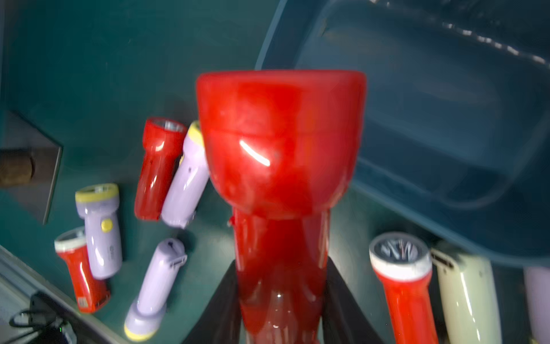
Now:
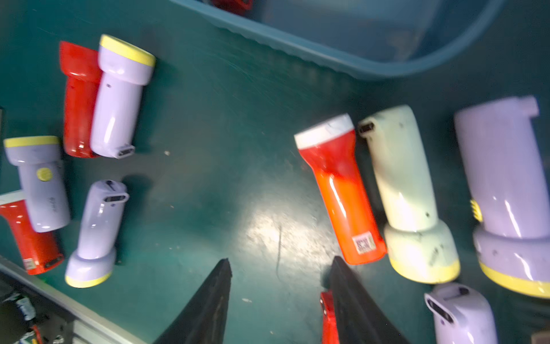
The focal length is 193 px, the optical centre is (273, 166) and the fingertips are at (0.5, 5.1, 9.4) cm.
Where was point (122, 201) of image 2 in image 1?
[181, 263]
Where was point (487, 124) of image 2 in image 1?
out of view
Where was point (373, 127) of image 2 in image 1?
[452, 266]
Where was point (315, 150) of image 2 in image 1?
[397, 282]
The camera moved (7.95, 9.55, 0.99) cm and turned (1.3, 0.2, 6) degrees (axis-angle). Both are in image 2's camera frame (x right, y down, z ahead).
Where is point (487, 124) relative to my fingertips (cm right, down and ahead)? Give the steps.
Same point in image 1: out of view, so can't triangulate
Depth: about 13.2 cm
Right of the camera: about 14.8 cm
Down from the camera: about -2.7 cm
Offset = (right, down, depth) - fingertips = (14.8, -2.7, 13.2) - (0.5, 5.1, 9.4) = (14.3, -7.8, 3.8) cm
Would closing now pinch that exact spot? no
